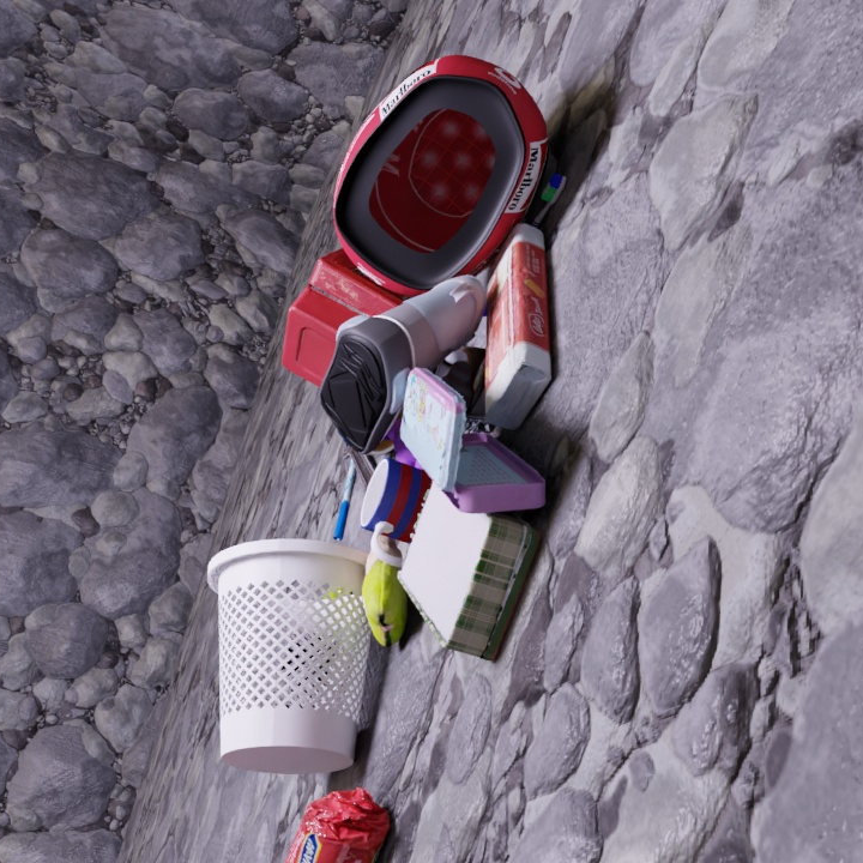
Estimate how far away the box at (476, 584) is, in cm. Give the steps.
Edge pixels: (502, 515), (453, 650)
True size across the view ≈ 12.2 cm
Apparent size = sqrt((502 - 453)^2 + (650 - 515)^2) = 144 px
Focal length ≈ 1100 px
Depth = focal length * true size / apparent size = 1100 * 12.2 / 144 = 93.2 cm
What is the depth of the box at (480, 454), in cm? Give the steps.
Edge pixels: (407, 374), (541, 508)
True size across the view ≈ 16.0 cm
Apparent size = sqrt((541 - 407)^2 + (508 - 374)^2) = 190 px
Depth = focal length * true size / apparent size = 1100 * 16.0 / 190 = 92.6 cm
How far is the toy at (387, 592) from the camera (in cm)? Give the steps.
Edge pixels: (379, 524), (395, 645)
True size across the view ≈ 12.3 cm
Apparent size = sqrt((395 - 379)^2 + (645 - 524)^2) = 122 px
Depth = focal length * true size / apparent size = 1100 * 12.3 / 122 = 110.9 cm
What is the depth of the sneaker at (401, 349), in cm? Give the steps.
Edge pixels: (475, 277), (341, 437)
True size across the view ≈ 21.6 cm
Apparent size = sqrt((475 - 341)^2 + (437 - 277)^2) = 209 px
Depth = focal length * true size / apparent size = 1100 * 21.6 / 209 = 113.7 cm
